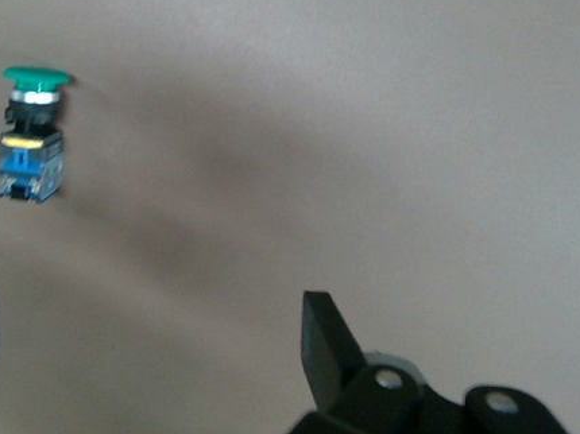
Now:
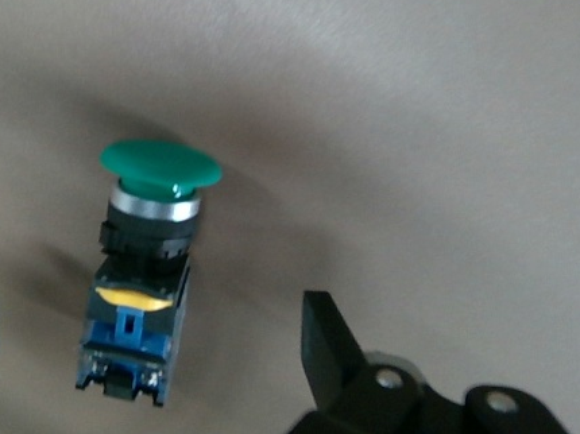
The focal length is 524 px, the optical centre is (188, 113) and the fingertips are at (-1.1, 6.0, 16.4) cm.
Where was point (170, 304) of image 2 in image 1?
[40, 144]
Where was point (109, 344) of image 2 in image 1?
[11, 170]
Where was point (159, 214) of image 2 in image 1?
[33, 100]
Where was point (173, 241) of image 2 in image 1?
[42, 115]
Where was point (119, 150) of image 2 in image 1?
[12, 69]
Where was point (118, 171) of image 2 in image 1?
[10, 78]
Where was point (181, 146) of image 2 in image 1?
[49, 67]
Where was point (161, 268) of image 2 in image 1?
[38, 131]
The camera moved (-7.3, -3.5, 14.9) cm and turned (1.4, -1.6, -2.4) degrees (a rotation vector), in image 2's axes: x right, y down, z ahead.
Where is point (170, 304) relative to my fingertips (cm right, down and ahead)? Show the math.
Same point in image 1: (40, 144)
Lens distortion: small
With the camera's turn undone = (40, 144) rotated by (-1.4, 1.6, 2.4) degrees = (54, 151)
Parallax in y = 151 - 304 = -153 px
Pixels from centre = 151 - 113 = 38 px
Depth = (focal length × move down - pixels from centre × move ahead) / parallax = (524 × (-3.5) - 38 × 14.9) / (-153) = (-1834 - 566.2) / (-153) = -2400.2 / (-153) = 15.7 cm
Right of the camera = (x - centre x) × depth / focal length = (170 - 188) × 15.7 / 524 = -0.5 cm
Down from the camera = (y - centre y) × depth / focal length = (304 - 113) × 15.7 / 524 = 5.7 cm
Offset = (right, down, depth) - fingertips = (-0.5, 5.7, 15.7) - (-1.1, 6.0, 16.4) = (0.6, -0.3, -0.7) cm
Would closing now pinch that exact spot? yes
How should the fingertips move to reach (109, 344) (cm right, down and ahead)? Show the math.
Same point in image 1: (11, 170)
Lens distortion: small
With the camera's turn undone = (11, 170) rotated by (-1.4, 1.6, 2.4) degrees = (24, 175)
Parallax in y = 175 - 344 = -169 px
Pixels from centre = 175 - 113 = 62 px
Depth = (focal length × move down - pixels from centre × move ahead) / parallax = (524 × (-3.5) - 62 × 14.9) / (-169) = (-1834 - 923.8) / (-169) = -2757.8 / (-169) = 16.3 cm
Right of the camera = (x - centre x) × depth / focal length = (109 - 188) × 16.3 / 524 = -2.5 cm
Down from the camera = (y - centre y) × depth / focal length = (344 - 113) × 16.3 / 524 = 7.2 cm
Offset = (right, down, depth) - fingertips = (-2.5, 7.2, 16.3) - (-1.1, 6.0, 16.4) = (-1.4, 1.2, -0.1) cm
Would closing now pinch that exact spot? maybe
